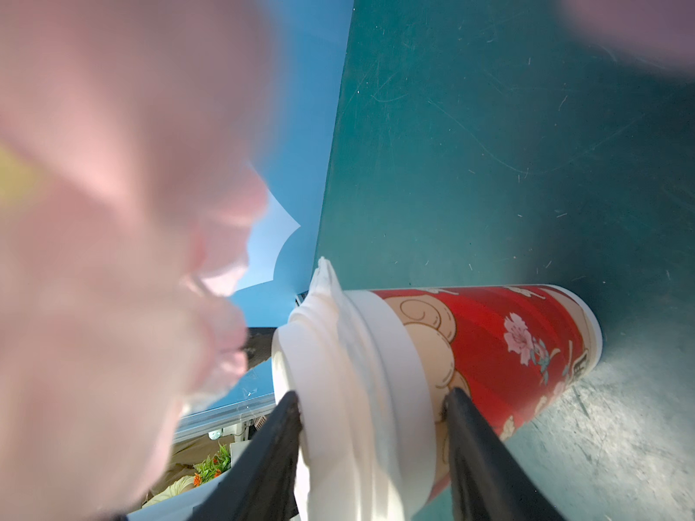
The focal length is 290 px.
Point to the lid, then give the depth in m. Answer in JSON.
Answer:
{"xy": [355, 383], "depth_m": 0.088}

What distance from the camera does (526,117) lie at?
0.204 meters

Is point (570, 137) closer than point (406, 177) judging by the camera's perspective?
Yes

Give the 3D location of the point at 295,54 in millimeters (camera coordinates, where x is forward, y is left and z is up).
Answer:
(434, 76, 288)

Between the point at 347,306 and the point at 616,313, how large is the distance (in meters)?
0.172

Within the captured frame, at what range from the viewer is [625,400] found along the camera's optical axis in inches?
6.39

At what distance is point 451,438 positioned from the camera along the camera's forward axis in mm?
91

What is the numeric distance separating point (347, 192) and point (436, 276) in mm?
215

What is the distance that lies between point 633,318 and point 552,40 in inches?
6.91

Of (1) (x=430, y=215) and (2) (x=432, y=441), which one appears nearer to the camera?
(2) (x=432, y=441)

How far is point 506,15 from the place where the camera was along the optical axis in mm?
215

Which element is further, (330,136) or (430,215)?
(330,136)

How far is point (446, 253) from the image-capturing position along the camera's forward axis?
10.90 inches

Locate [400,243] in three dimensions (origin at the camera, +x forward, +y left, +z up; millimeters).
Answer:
(338, -63, 19)

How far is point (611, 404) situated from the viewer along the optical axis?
0.168 m

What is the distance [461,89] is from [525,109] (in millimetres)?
70

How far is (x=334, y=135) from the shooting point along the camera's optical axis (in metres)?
0.488
